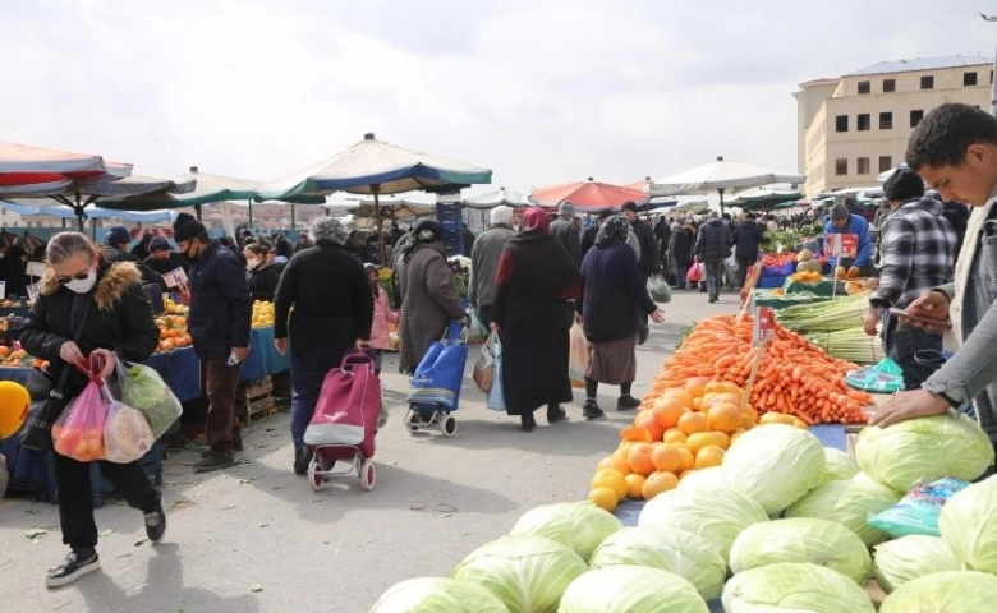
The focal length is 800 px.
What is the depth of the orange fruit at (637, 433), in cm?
360.5
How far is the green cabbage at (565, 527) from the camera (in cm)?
215.2
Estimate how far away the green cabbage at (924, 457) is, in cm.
212.9
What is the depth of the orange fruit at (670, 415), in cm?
369.9
